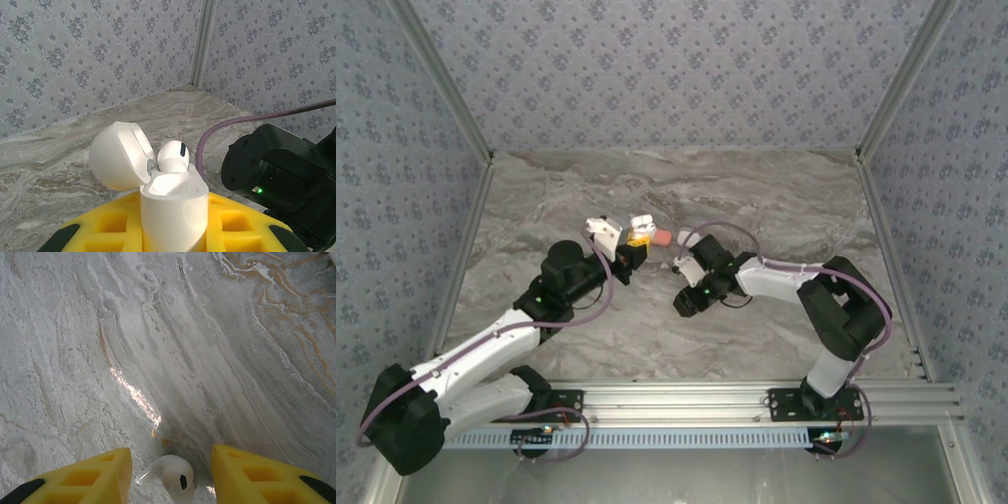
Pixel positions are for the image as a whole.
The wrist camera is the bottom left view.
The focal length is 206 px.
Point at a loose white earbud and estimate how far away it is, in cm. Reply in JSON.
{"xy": [170, 476], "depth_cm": 9.1}
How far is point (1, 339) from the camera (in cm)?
14.8
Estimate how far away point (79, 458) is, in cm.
12.7
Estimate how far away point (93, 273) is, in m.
0.117
